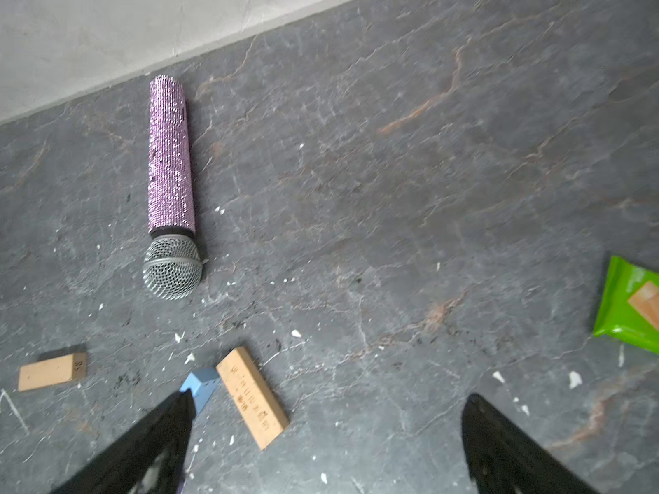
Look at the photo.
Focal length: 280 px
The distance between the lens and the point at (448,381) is 0.210 m.
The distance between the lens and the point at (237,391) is 0.234 m.
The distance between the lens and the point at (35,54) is 0.374 m.
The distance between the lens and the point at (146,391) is 0.271 m.
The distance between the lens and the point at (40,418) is 0.296 m.
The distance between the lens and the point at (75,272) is 0.330 m.
